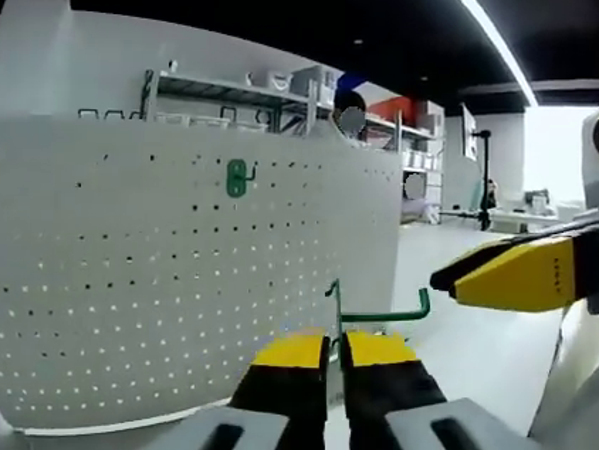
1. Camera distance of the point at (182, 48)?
That's 2390 millimetres.
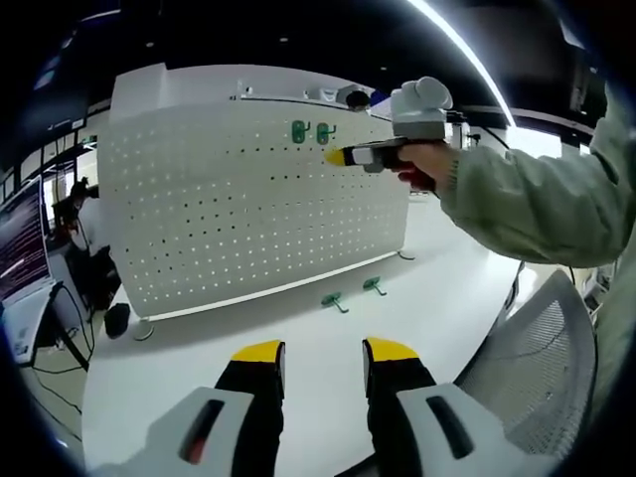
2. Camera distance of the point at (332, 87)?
That's 2718 millimetres.
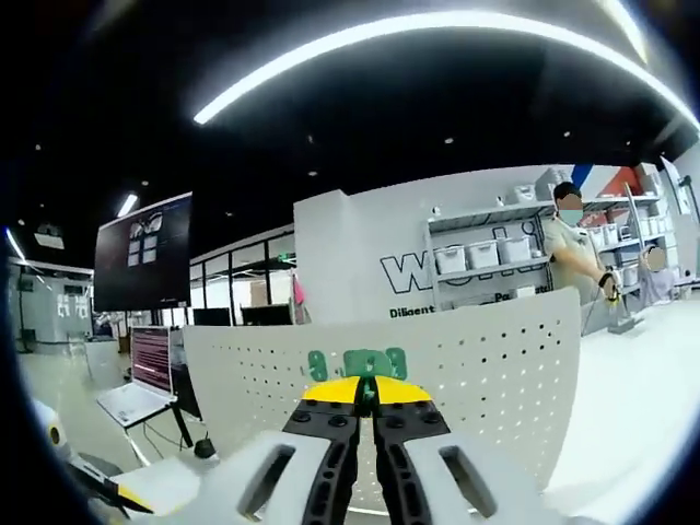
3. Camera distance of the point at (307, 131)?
That's 2102 millimetres.
